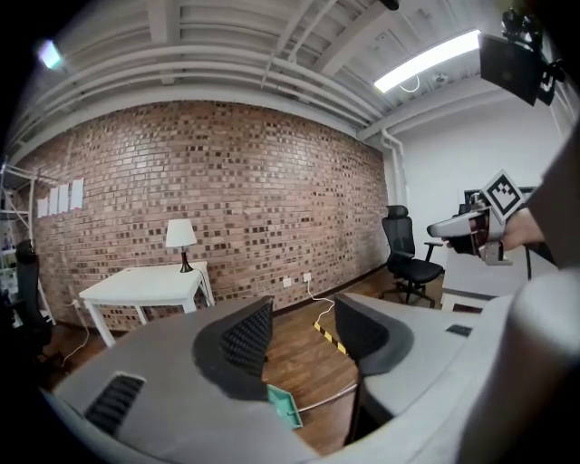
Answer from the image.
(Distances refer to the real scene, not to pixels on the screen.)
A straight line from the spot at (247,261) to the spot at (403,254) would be 56in long.
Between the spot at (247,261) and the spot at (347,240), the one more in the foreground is the spot at (247,261).
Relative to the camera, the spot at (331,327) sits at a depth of 43in.
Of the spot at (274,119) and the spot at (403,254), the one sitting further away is the spot at (274,119).
